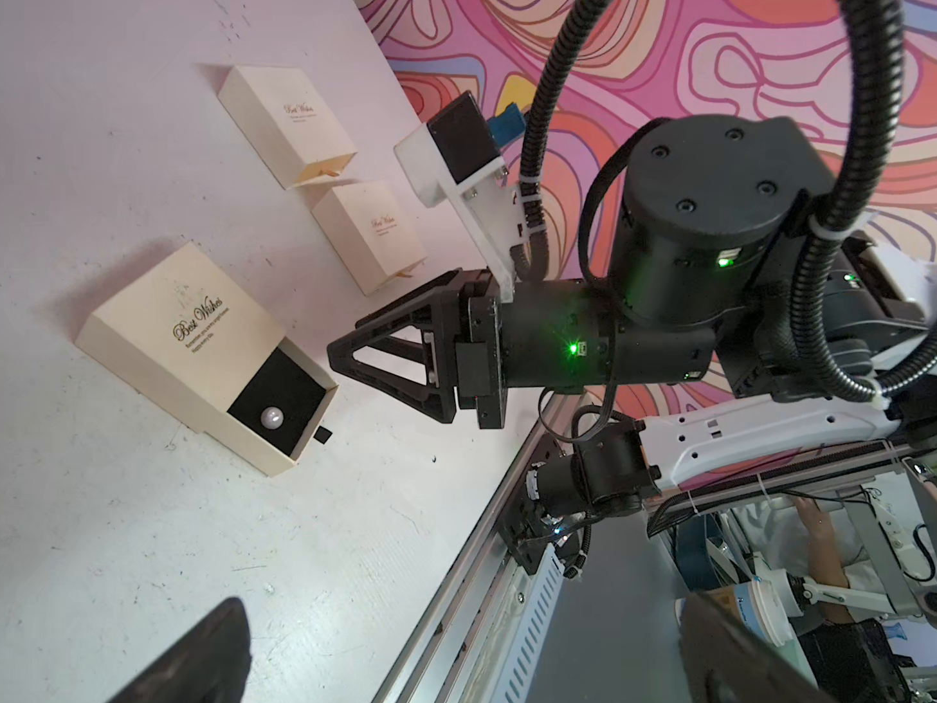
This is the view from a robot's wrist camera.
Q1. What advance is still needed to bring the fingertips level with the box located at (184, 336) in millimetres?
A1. Something like 172 millimetres.

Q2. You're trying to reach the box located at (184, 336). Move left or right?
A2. It's left for the box located at (184, 336).

